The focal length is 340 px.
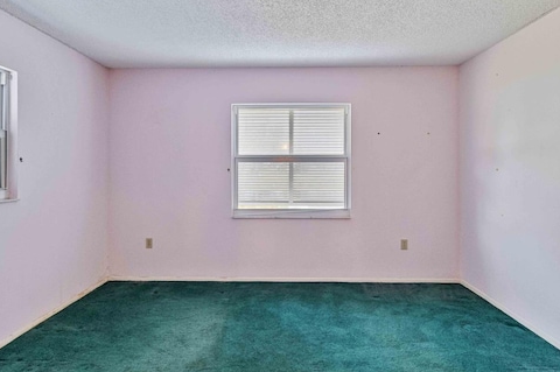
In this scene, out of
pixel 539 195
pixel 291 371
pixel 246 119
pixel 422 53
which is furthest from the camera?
pixel 246 119

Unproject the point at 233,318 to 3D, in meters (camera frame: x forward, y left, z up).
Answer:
(2.82, 0.38, -1.08)

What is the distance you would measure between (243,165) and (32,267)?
205 centimetres

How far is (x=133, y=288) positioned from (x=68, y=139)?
1.58m

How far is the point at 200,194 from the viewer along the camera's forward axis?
372 centimetres

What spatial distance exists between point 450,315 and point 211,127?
9.45 ft

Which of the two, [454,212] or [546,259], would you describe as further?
[454,212]

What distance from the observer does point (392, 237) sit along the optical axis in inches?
145

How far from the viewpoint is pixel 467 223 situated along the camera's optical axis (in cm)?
351

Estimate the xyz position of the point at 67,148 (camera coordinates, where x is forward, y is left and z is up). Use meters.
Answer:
(3.06, 1.91, 0.34)

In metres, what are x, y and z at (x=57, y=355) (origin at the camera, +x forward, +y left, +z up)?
(2.27, 1.45, -1.10)

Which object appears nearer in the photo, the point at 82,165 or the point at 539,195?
the point at 539,195

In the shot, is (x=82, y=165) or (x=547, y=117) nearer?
(x=547, y=117)

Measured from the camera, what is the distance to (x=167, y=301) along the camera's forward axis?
318 centimetres

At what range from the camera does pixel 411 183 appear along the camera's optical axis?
12.0 feet

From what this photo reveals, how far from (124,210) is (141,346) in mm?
1783

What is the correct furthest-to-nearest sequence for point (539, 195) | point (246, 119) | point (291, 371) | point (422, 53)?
point (246, 119) → point (422, 53) → point (539, 195) → point (291, 371)

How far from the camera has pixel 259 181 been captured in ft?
12.3

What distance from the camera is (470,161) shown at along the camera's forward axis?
11.2 feet

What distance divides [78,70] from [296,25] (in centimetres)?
214

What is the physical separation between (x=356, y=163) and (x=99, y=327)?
2761 millimetres

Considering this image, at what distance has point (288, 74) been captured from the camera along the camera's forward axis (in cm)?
363

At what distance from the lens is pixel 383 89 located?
3614 mm
